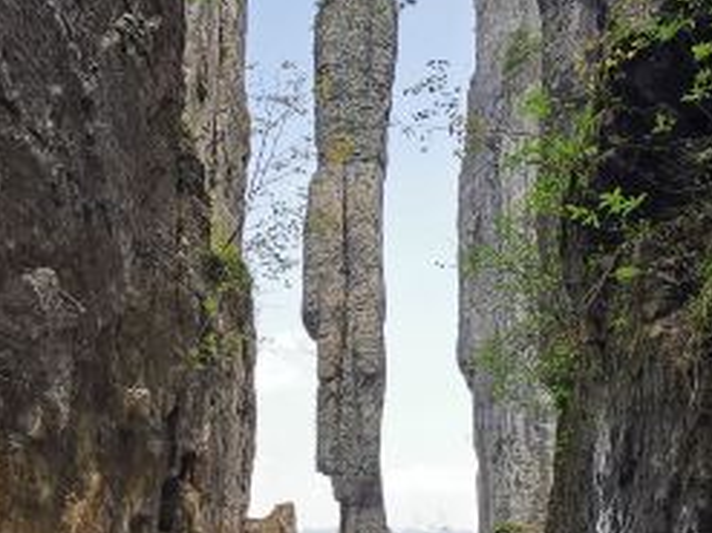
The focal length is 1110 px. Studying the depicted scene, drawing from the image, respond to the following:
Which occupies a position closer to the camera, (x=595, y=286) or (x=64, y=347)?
(x=64, y=347)

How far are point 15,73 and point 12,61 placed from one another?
83 mm

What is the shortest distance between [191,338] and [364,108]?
1162 inches

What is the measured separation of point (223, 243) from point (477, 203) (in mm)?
28484

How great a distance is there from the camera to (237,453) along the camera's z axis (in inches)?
953

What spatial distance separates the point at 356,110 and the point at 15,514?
35.0m

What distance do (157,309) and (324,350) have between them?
2807 cm

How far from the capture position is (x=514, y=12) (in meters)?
42.1

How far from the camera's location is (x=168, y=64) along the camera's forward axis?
12.2 meters

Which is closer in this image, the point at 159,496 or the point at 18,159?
the point at 18,159

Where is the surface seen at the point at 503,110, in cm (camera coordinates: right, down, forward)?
(547, -575, 4117)

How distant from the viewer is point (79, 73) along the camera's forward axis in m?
9.42

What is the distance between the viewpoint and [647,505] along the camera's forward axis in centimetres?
875

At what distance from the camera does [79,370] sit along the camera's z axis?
9.26 metres

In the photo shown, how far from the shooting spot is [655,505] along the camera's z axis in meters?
8.48

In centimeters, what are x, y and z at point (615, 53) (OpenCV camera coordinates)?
(230, -189, 982)

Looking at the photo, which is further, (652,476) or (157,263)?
(157,263)

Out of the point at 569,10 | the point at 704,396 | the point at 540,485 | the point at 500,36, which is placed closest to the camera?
the point at 704,396

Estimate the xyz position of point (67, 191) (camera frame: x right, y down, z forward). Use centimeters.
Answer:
(-229, -59, 901)

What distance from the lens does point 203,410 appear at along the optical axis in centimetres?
1490

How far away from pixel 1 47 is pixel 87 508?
385 cm

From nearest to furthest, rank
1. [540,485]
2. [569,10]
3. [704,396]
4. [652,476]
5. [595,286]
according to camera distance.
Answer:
1. [704,396]
2. [652,476]
3. [595,286]
4. [569,10]
5. [540,485]

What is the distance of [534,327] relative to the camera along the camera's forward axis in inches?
662
